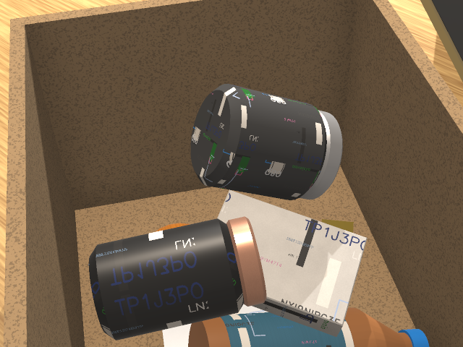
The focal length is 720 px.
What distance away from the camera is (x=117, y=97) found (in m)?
0.643

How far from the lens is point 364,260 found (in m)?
0.669

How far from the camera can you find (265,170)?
529 millimetres

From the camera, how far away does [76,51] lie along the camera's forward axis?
60.2 cm

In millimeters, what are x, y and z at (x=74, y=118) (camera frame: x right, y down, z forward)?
(-140, -50, 648)

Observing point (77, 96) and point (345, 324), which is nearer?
point (345, 324)

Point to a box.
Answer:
(301, 262)

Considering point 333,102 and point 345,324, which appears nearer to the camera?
point 345,324

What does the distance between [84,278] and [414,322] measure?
296 millimetres

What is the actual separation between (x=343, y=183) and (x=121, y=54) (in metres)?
0.269

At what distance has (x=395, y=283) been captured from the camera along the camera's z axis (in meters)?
0.648

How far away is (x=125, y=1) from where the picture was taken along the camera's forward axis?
101.6cm

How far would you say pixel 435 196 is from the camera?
52.5cm

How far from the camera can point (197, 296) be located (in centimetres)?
45.2

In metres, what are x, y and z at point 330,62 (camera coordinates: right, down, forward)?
(0.091, -0.102, 0.665)

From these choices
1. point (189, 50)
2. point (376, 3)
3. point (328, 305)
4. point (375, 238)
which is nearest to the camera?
point (328, 305)

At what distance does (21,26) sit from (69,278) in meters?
0.206

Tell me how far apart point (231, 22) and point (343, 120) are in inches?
6.69
